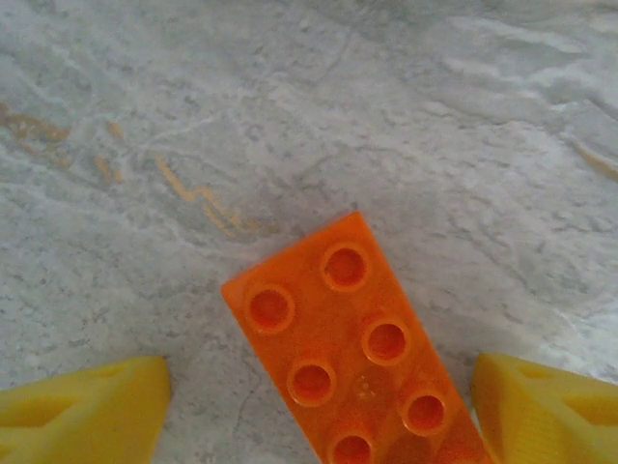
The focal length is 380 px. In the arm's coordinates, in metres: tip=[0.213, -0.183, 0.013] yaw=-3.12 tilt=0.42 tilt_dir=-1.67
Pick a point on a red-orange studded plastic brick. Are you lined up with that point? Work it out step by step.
Red-orange studded plastic brick: pixel (352, 343)
Where the gripper would land: (319, 375)
Error right in the picture: about 0.006 m
Error up in the picture: about 0.013 m
Picture right, in the arm's axes = (cos(yaw), sin(yaw)) = (cos(-3.12), sin(-3.12)) = (-1.000, -0.022)
Picture up, in the arm's axes = (-sin(yaw), cos(yaw)) = (0.022, -1.000)
Move = error right * picture right + error up * picture up = 0.006 * (-1.000, -0.022) + 0.013 * (0.022, -1.000) = (-0.006, -0.013) m
Target = tip + move = (0.213, -0.183) + (-0.006, -0.013) = (0.207, -0.196) m
Length of the move = sqrt((-0.006)^2 + (-0.013)^2) = 0.014 m
Lined up (within 0.02 m)? 0.014 < 0.02, so yes
